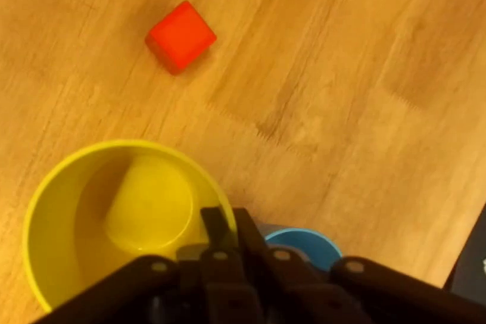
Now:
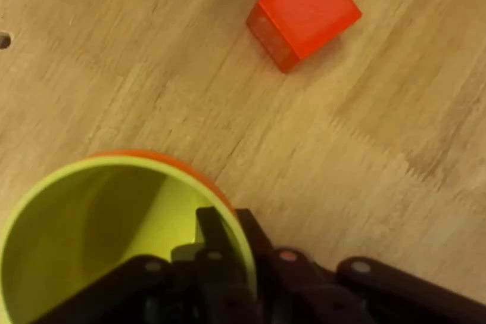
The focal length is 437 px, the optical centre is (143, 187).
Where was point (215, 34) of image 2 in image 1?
[124, 50]
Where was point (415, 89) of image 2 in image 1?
[258, 80]
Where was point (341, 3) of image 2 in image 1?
[203, 31]
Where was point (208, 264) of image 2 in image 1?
on the gripper
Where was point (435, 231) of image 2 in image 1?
[276, 172]
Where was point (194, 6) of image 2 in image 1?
[108, 31]
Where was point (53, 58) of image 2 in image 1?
[10, 74]
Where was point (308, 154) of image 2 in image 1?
[194, 129]
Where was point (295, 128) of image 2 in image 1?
[184, 112]
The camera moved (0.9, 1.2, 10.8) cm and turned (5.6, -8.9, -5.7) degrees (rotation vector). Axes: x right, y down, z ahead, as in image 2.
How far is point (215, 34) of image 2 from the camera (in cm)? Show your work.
Same point in image 1: (124, 50)
Lens distortion: small
Without the rotation = (124, 50) rotated by (-5.6, 8.9, 5.7) degrees = (203, 97)
Shift in y = 97 - 34 = 63 px
Pixels from centre = 97 - 187 = -90 px
Depth = (focal length · move down - pixels from centre · move ahead) / shift = (437 · 1.2 - (-90) · 10.8) / 63 = (524.4 - (-972)) / 63 = 1496.4 / 63 = 23.8 cm
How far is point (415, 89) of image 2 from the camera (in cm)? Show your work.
Same point in image 1: (258, 80)
Lens distortion: small
Without the rotation = (258, 80) rotated by (-5.6, 8.9, 5.7) degrees = (340, 135)
Shift in x = 340 - 415 = -75 px
Pixels from centre = 340 - 143 = 197 px
Depth = (focal length · move right - pixels from centre · move ahead) / shift = (437 · 0.9 - 197 · 10.8) / (-75) = (393.3 - 2127.6) / (-75) = -1734.3 / (-75) = 23.1 cm
